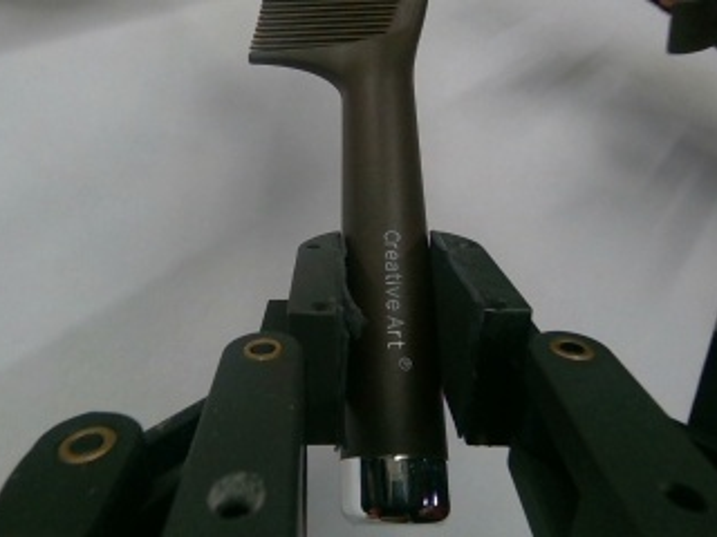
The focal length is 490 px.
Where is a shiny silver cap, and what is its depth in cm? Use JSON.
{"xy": [393, 486], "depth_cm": 7.7}
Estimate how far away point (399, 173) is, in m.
0.098
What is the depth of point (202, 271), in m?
0.163
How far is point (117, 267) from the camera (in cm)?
15.4
